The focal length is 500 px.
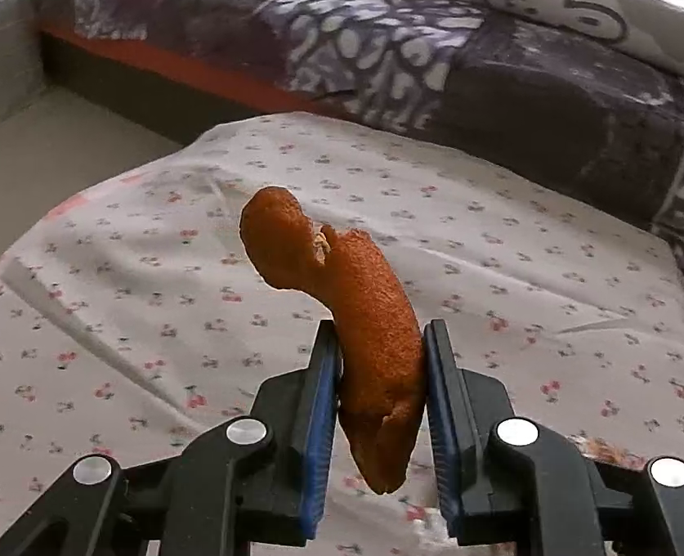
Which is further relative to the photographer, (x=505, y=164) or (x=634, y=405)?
(x=505, y=164)

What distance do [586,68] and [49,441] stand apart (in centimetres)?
61.5

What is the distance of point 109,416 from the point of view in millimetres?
307

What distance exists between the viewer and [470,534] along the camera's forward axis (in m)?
0.069

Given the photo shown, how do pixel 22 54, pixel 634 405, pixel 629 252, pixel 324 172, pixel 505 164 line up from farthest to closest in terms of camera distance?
pixel 22 54, pixel 505 164, pixel 324 172, pixel 629 252, pixel 634 405

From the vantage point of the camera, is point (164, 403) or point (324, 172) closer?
point (164, 403)

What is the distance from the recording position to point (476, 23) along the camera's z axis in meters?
0.552

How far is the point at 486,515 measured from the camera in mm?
68

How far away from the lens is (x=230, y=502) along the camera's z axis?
0.222 feet

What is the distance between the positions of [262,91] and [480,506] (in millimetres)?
690

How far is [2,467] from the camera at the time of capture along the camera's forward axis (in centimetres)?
27.0

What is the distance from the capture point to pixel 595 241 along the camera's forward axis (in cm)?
41.8

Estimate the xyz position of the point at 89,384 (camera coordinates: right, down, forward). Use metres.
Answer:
(-0.179, 0.080, 0.321)

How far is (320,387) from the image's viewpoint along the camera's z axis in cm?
9.7

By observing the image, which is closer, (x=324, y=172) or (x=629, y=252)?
(x=629, y=252)

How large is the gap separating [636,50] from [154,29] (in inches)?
29.80

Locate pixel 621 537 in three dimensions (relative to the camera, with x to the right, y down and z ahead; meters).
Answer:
(0.043, 0.044, 0.065)

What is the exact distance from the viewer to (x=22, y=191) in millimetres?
897

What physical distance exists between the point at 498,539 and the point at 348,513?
8.87 inches

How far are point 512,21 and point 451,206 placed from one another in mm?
312

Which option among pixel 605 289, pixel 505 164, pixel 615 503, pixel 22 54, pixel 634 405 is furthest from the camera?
pixel 22 54

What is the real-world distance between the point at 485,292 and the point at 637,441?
161 millimetres

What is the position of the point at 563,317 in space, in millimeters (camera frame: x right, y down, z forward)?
(167, 33, 357)
